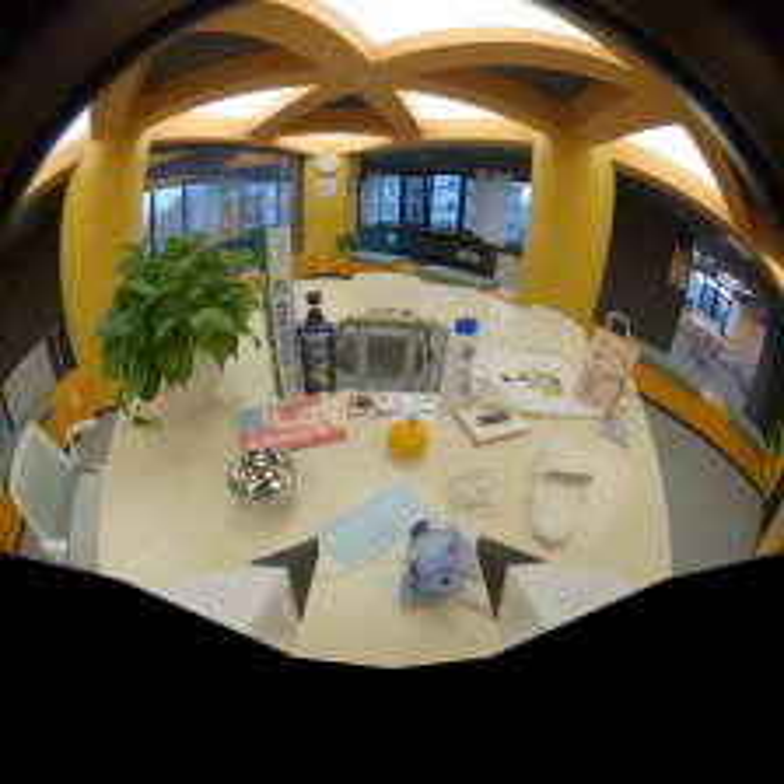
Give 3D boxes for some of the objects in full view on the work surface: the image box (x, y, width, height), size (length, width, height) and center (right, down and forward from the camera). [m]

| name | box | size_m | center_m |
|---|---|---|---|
| blue plush toy | [402, 522, 81, 80] | [0.101, 0.091, 0.069] | [0.067, 0.223, 0.337] |
| silver metal bowl | [228, 448, 70, 66] | [0.108, 0.105, 0.064] | [-0.199, 0.146, 0.429] |
| white slipper | [532, 441, 60, 105] | [0.205, 0.111, 0.049] | [0.298, 0.170, 0.457] |
| orange fruit | [388, 420, 39, 38] | [0.059, 0.038, 0.065] | [0.026, 0.091, 0.533] |

